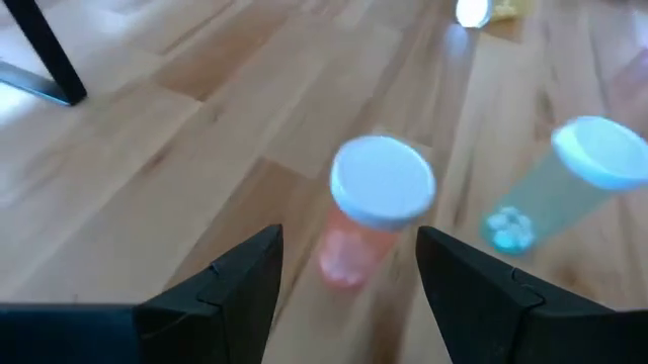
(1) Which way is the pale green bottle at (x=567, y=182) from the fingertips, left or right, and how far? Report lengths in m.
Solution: right: 0.069 metres
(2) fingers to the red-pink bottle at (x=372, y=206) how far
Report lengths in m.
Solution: 0.032 metres
